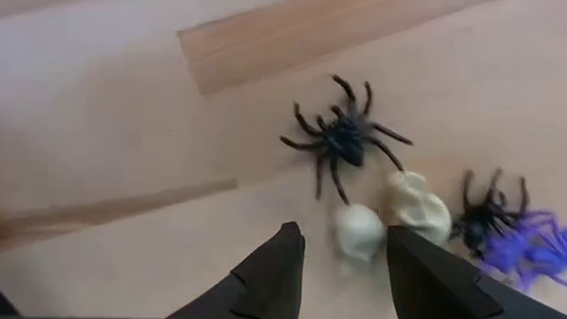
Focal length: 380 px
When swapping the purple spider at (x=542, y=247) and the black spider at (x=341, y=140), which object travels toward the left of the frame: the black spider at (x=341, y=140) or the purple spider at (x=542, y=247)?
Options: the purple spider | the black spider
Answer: the purple spider
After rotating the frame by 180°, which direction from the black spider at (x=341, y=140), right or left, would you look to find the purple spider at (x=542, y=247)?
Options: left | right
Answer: left
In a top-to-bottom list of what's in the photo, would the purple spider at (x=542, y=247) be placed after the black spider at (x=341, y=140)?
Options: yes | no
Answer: yes
